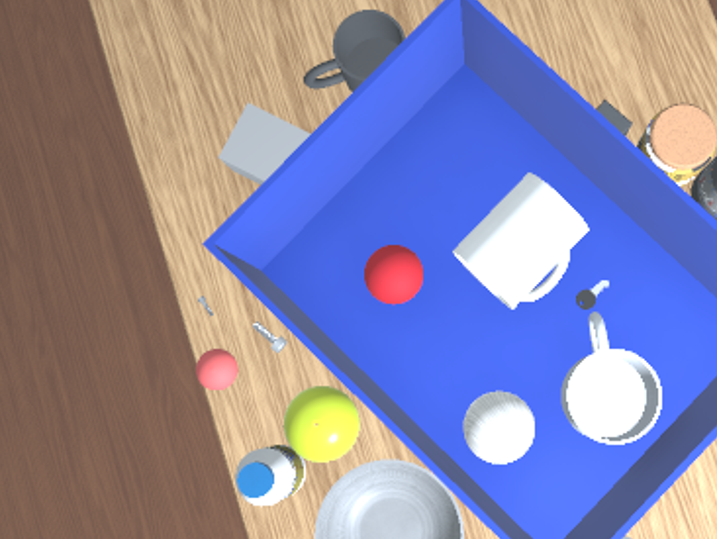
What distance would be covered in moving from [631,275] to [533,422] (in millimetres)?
175

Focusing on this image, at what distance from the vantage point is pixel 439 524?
1181 millimetres

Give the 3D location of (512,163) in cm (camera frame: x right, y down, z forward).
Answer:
(15.1, -10.4, 121.6)

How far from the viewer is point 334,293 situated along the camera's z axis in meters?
1.222

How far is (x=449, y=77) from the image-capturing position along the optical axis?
122.6 centimetres

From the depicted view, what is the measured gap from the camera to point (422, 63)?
1.097m

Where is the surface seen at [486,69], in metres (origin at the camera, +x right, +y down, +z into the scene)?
(0.122, -0.190, 1.171)

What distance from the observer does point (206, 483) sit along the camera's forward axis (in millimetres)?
2147

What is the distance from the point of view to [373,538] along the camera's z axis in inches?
46.97

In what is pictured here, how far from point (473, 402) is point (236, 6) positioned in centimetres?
46.6

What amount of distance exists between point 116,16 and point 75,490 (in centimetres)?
112.0

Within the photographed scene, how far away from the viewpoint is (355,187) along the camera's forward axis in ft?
4.035

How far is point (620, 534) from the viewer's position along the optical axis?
0.960 m

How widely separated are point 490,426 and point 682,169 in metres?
0.290
